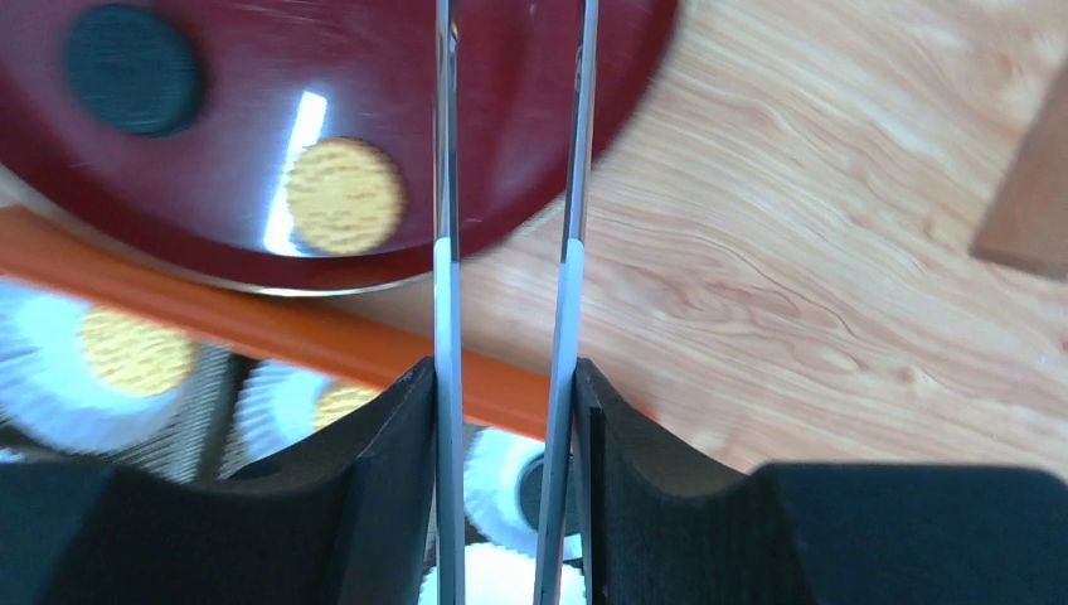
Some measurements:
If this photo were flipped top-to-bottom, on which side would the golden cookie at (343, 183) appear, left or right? Left
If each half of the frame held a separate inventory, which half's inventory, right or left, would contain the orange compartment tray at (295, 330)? Left
